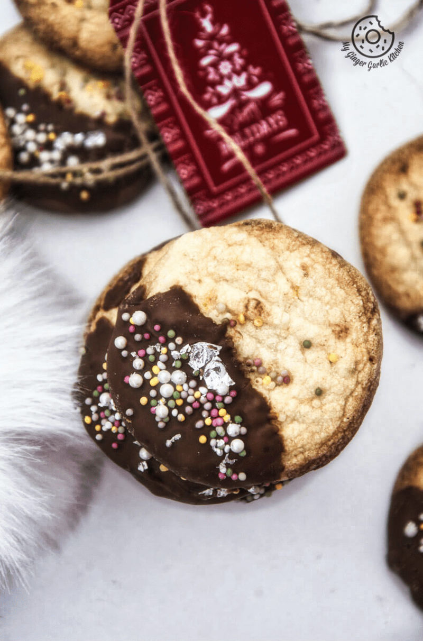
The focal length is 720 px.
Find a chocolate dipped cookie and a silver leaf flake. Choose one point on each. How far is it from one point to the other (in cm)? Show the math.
Chocolate dipped cookie: at (232, 360), depth ≈ 16.3 cm
Silver leaf flake: at (206, 363), depth ≈ 16.3 cm
Difference across the image ≈ 0.6 cm
Depth difference = 16.3 − 16.3 = 0.0 cm
Total distance = √(difference across the image² + depth difference²) = √(0.6² + 0.0²) = 0.6 cm
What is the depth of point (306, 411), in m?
0.164
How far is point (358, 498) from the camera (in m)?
0.209
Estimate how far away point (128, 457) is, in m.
0.185
